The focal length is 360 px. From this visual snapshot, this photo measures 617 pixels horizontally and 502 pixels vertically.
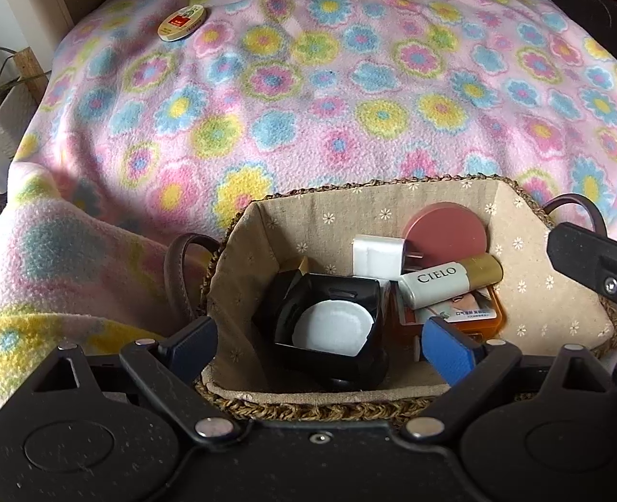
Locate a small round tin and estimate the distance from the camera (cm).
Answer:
(181,23), 38.4 cm

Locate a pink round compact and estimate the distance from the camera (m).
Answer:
(445, 230), 0.263 m

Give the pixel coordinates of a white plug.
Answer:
(376,254)

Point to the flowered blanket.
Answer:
(318, 107)

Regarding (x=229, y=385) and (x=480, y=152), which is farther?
(x=480, y=152)

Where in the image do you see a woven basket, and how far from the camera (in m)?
(553, 286), 0.193 m

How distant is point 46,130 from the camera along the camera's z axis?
0.343m

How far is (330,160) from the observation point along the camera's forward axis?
11.12 inches

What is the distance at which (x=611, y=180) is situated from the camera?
0.262m

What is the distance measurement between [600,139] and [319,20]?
1.233 ft

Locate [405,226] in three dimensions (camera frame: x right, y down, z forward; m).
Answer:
(0.077, -0.020, 0.277)

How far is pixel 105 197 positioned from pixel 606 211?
476mm

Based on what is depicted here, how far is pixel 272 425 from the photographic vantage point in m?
0.062

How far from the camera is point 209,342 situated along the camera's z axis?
0.123 metres

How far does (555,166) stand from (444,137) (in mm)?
114

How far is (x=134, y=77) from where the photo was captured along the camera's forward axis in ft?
1.186

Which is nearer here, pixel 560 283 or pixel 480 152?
pixel 560 283

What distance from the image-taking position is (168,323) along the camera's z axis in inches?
7.79

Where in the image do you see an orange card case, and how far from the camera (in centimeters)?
(471, 309), 24.1 centimeters

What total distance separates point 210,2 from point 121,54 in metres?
0.158

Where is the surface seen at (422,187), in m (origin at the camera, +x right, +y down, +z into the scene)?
(0.089, -0.050, 0.266)

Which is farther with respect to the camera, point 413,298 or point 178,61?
point 178,61

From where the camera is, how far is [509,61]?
14.22 inches
